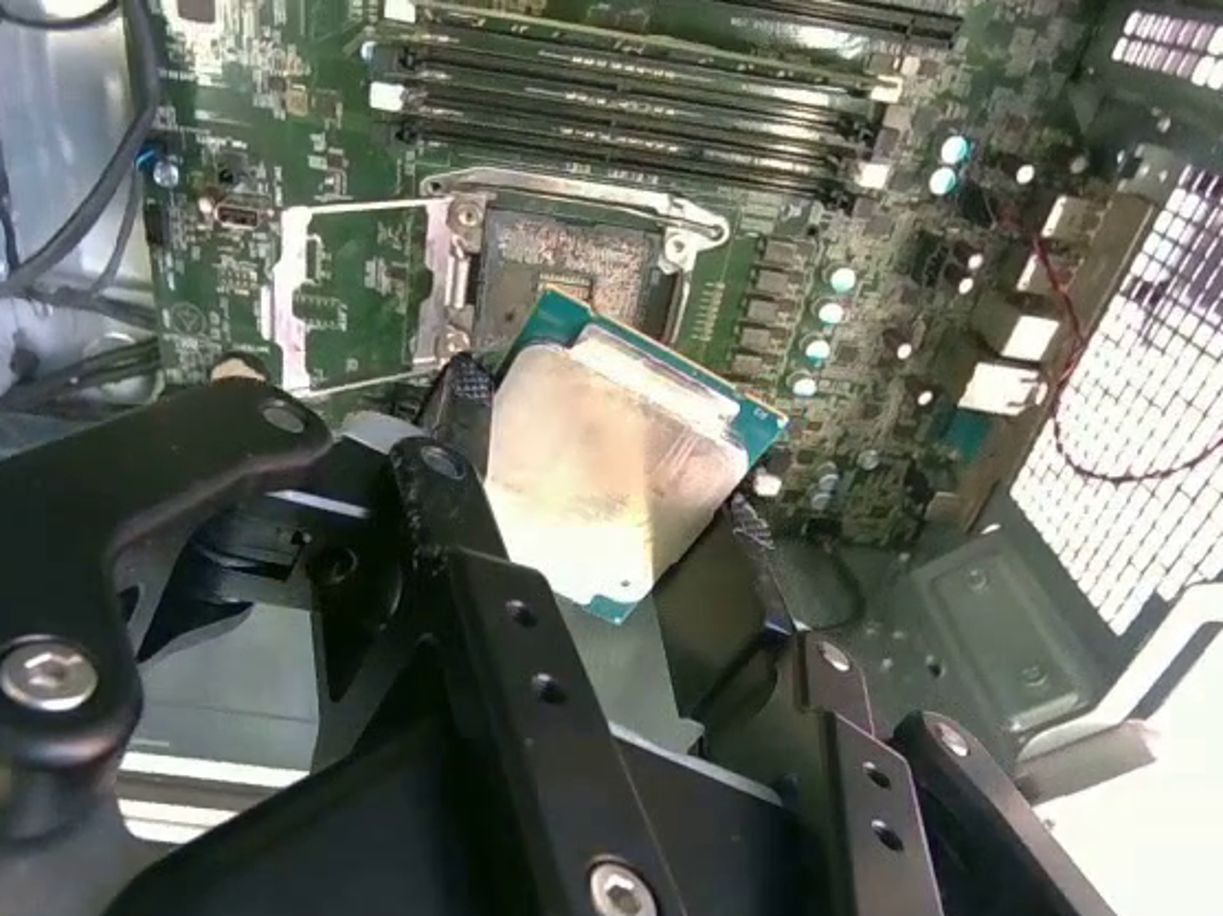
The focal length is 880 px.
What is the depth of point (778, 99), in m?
0.264
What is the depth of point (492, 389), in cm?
13.8
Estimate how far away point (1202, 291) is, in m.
0.230
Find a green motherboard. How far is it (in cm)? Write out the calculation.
Pixel: (789, 187)
Edges: (154, 272), (1015, 272)
Size in the image = 1015 - 154 = 861 px
True size ≈ 29.2 cm
Depth = focal length · true size / size in the image = 880 · 29.2 / 861 = 29.8 cm
